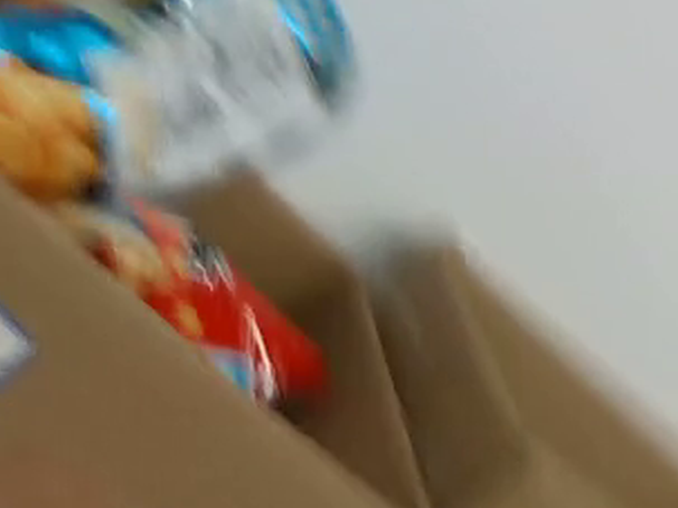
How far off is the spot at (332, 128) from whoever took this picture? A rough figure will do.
24 inches

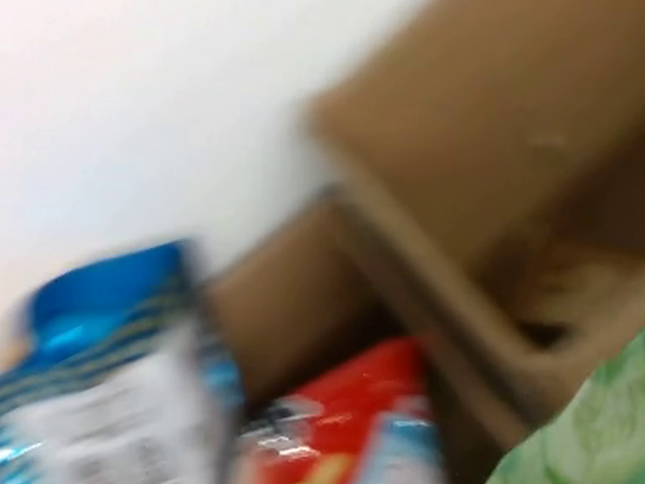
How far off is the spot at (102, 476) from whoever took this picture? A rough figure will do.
17 inches

